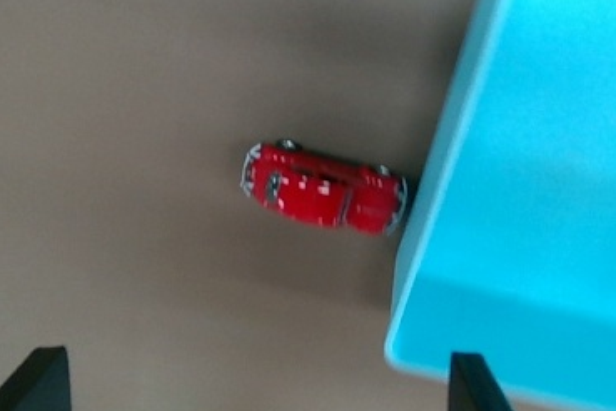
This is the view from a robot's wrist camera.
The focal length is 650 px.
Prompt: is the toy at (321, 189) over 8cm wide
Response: no

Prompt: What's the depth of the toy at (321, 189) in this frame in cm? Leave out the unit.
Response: 43

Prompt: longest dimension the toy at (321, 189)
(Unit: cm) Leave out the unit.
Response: 11

